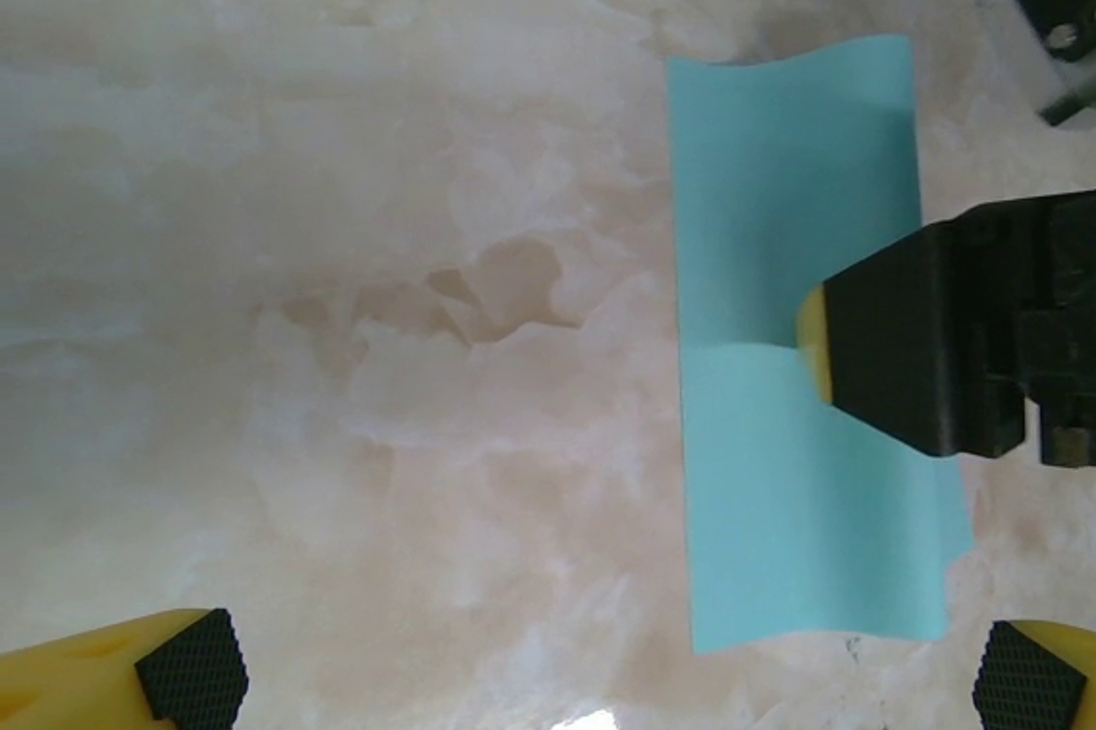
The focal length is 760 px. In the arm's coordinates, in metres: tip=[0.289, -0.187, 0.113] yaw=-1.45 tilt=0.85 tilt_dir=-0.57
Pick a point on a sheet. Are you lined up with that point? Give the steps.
Sheet: at (788, 507)
Where the gripper would land if lowered vertically: (351, 580)
Gap right in the picture ≈ 0.146 m
Gap up in the picture ≈ 0.018 m
Picture right, in the arm's axes = (cos(yaw), sin(yaw)) = (cos(-1.45), sin(-1.45)) = (0.121, -0.993)
Picture up, in the arm's axes = (-sin(yaw), cos(yaw)) = (0.993, 0.121)
Move = gap right × picture right + gap up × picture up = 0.146 × (0.121, -0.993) + 0.018 × (0.993, 0.121) = (0.036, -0.143) m
Target = tip + move = (0.289, -0.187) + (0.036, -0.143) = (0.325, -0.330) m
Distance to move = √(0.036² + (-0.143)²) = 0.147 m
Lined up (within 0.02 m)? 0.147 ≥ 0.02, so no
